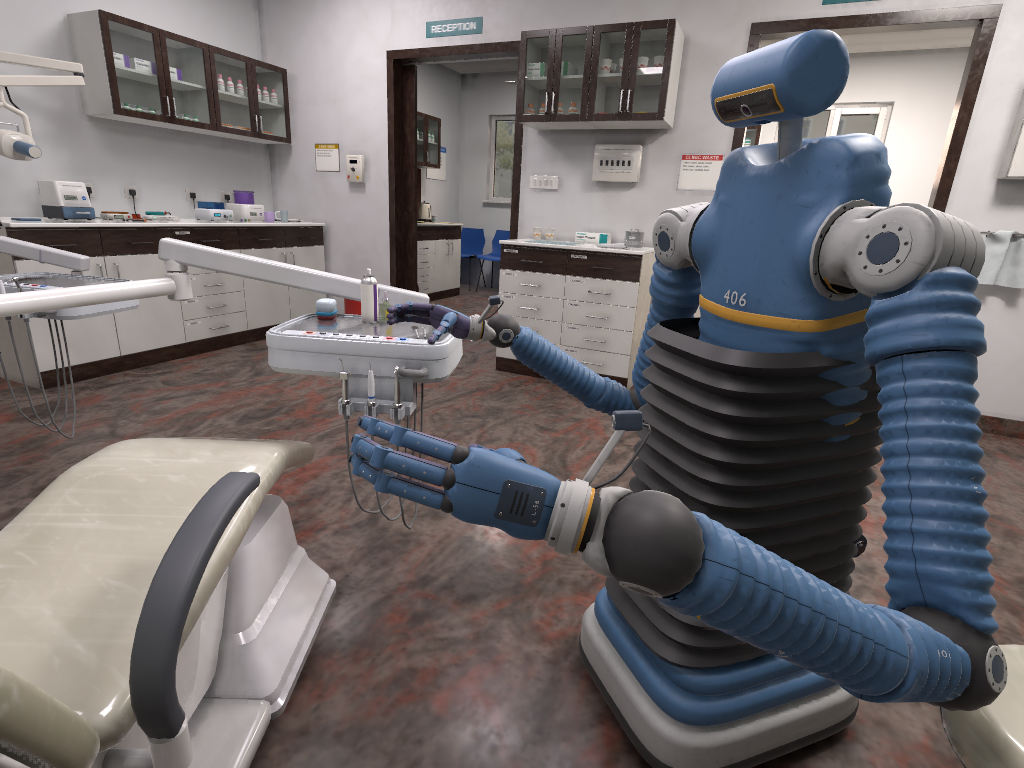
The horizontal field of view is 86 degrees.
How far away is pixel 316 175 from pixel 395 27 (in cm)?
131.0

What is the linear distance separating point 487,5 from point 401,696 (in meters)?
4.038

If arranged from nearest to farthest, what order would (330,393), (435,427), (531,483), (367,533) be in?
1. (531,483)
2. (367,533)
3. (435,427)
4. (330,393)

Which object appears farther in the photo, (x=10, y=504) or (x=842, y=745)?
(x=10, y=504)

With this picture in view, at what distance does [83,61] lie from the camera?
3309 mm

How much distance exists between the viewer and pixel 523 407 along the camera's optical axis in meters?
3.111

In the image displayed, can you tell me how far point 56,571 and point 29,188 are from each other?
3.461 meters

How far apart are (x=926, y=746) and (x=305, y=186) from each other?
5.022 meters

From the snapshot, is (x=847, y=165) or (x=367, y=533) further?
(x=367, y=533)

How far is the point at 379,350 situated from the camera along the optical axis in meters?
1.447

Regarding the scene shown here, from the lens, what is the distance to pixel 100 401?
112.83 inches

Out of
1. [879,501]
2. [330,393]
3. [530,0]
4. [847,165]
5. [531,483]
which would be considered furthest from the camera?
[530,0]

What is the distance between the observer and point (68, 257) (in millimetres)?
2378

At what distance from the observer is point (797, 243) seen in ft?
2.882

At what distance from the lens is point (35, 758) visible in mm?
572

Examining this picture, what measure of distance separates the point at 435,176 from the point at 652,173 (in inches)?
167.30

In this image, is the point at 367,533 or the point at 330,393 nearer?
the point at 367,533

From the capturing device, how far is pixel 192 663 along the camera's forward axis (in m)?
1.002

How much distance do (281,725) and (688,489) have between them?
98.5 centimetres

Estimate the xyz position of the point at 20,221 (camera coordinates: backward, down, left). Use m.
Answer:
(-2.844, -0.848, 2.564)

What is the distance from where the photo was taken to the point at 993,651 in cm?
61.3

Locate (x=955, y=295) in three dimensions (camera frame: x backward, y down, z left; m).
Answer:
(-0.692, -0.112, -0.563)

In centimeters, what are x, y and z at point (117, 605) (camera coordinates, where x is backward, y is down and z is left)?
(-88.3, 35.8, 63.8)
